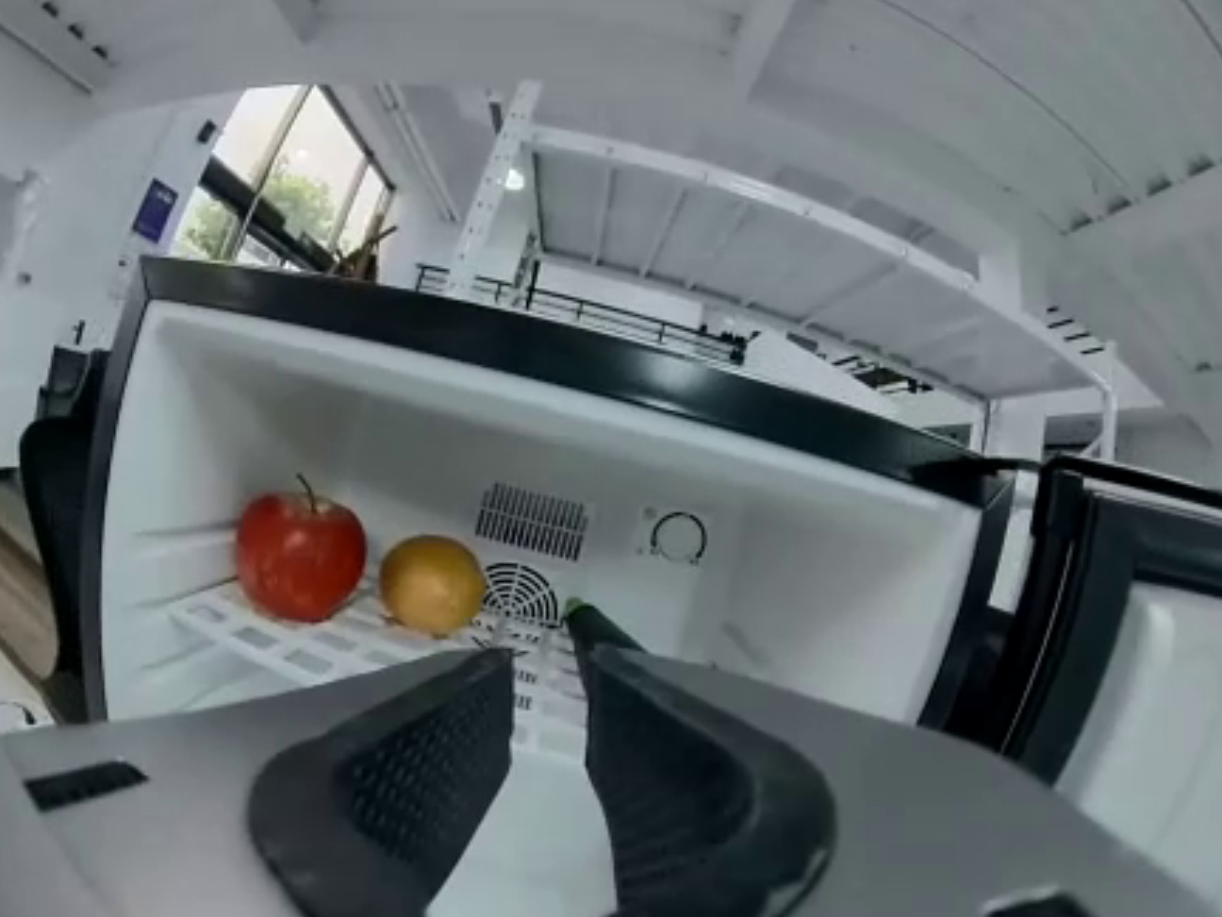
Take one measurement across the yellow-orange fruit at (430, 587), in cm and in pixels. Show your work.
Physical size: about 6.7 cm
Endpoints: (377, 587), (485, 587)
Apparent size = 485 - 377 = 108 px
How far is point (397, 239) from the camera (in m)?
6.307
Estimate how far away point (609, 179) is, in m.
0.875
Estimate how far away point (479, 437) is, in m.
0.348
